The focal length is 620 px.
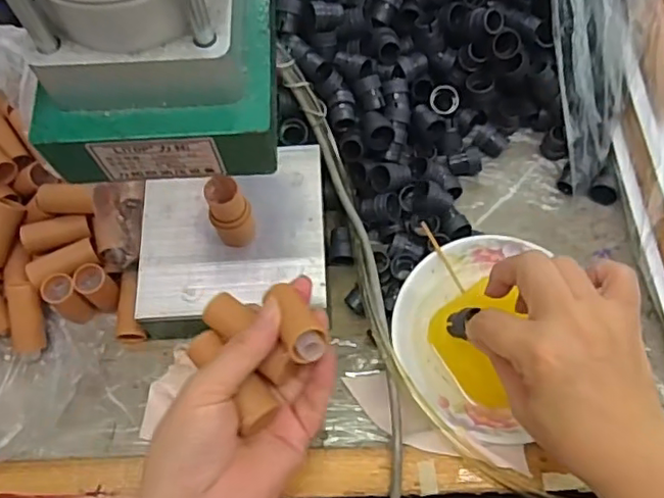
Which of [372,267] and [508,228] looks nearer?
[372,267]

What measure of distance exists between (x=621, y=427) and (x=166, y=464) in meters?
0.218

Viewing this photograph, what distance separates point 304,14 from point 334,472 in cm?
31.1

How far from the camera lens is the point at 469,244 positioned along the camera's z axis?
426mm

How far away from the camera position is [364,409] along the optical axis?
412 mm

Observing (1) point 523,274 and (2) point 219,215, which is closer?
(1) point 523,274

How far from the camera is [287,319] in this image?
0.311 meters

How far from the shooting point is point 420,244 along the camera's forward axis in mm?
439

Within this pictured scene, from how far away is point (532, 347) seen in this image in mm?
312

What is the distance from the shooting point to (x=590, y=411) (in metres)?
0.304

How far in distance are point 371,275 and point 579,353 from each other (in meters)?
0.149

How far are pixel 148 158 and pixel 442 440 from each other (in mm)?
243

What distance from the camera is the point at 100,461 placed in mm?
408

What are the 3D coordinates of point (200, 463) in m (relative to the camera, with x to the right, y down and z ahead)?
(-0.061, 0.099, 0.286)

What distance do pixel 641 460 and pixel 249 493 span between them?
187mm

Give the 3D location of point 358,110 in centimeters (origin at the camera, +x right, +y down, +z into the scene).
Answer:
(1.9, -10.0, 44.7)

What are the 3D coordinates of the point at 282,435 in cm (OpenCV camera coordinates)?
(-2.6, 9.8, 32.5)

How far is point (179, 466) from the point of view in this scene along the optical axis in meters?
0.285

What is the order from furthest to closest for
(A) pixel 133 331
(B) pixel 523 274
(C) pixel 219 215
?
(A) pixel 133 331 > (C) pixel 219 215 > (B) pixel 523 274

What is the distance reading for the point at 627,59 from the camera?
1.491ft

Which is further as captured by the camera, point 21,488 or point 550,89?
point 550,89

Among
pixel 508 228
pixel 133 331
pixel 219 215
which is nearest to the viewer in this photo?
pixel 219 215

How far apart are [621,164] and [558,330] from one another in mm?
198
